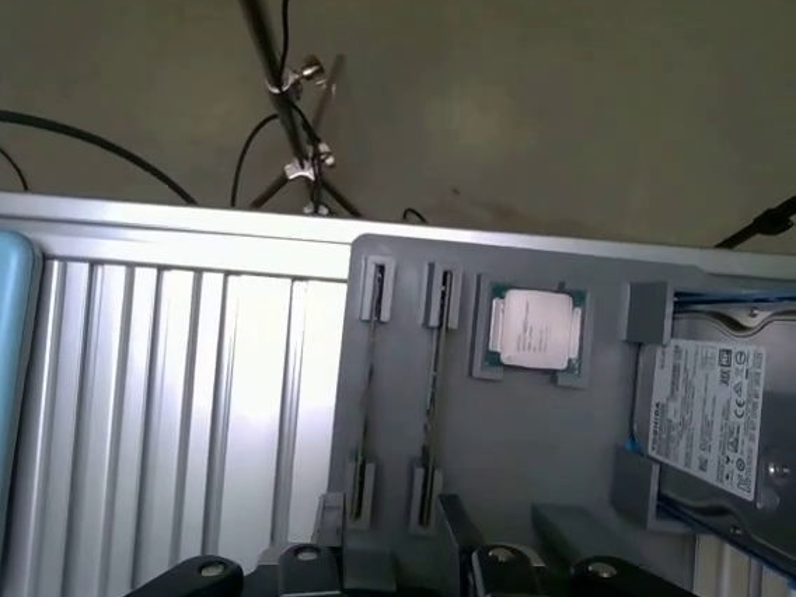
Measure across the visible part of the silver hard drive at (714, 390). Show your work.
Actual size ≈ 10.0 cm
Endpoints: (714, 306), (714, 531)
Size in the image = 531 − 306 = 225 px
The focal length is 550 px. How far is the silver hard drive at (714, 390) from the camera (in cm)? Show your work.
Depth = focal length × actual size ÷ size in the image = 550 × 10.0 ÷ 225 = 24.4 cm
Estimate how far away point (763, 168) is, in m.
1.196
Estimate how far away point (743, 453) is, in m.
0.222
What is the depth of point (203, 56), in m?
1.179
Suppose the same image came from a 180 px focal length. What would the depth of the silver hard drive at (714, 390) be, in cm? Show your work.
Depth = focal length × actual size ÷ size in the image = 180 × 10.0 ÷ 225 = 8.0 cm
